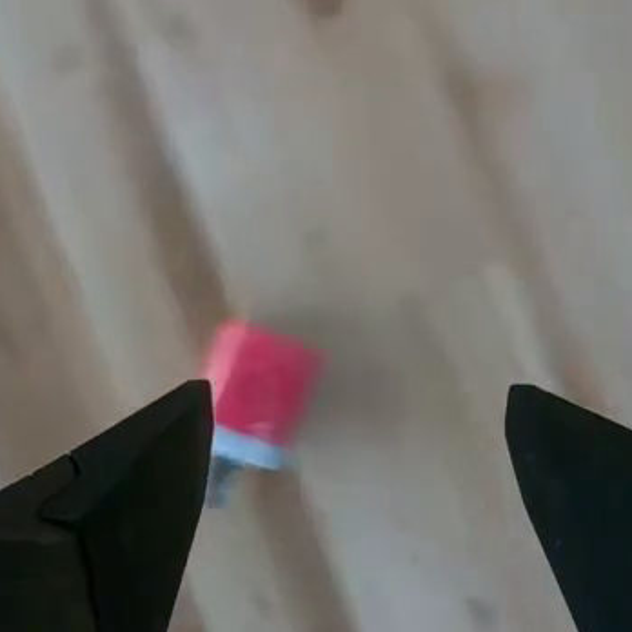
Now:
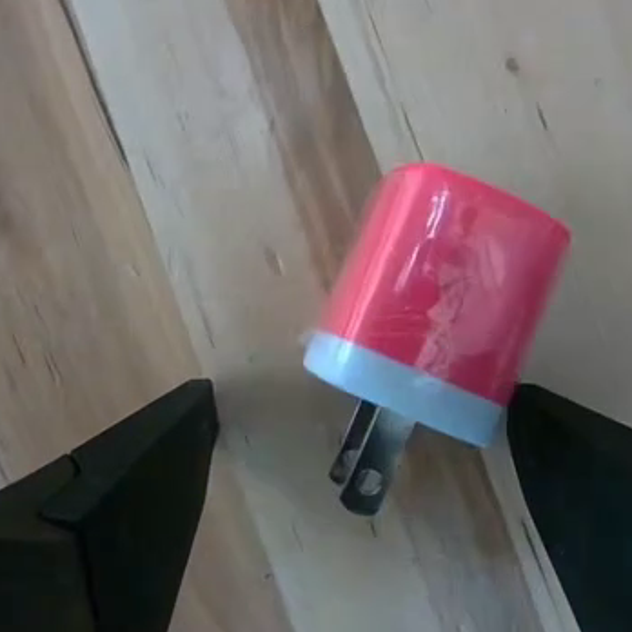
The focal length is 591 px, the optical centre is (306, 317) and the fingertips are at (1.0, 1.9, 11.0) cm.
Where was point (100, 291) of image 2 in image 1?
[64, 378]
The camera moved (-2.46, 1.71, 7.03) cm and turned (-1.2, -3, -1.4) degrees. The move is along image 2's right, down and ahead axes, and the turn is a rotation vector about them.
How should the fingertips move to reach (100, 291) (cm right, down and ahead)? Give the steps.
In image 1: (64, 378)
Lens distortion: small
With the camera's turn undone = (64, 378) rotated by (1.2, 3, 1.4) degrees = (99, 359)
Disparity in y = 359 - 291 = 68 px
Pixels from centre = 359 - 317 = 42 px
Depth = (focal length * move down - pixels from centre * move ahead) / disparity = (591 * 1.71 - 42 * 7.03) / 68 = (1010.61 - 295.26) / 68 = 715.35 / 68 = 10.5 cm
Right of the camera = (x - centre x) * depth / focal length = (100 - 306) * 10.5 / 591 = -3.7 cm
Down from the camera = (y - centre y) * depth / focal length = (291 - 317) * 10.5 / 591 = -0.5 cm
Offset = (right, down, depth) - fingertips = (-3.7, -0.5, 10.5) - (1.0, 1.9, 11.0) = (-4.7, -2.4, -0.5) cm
Would closing now pinch that exact spot? no
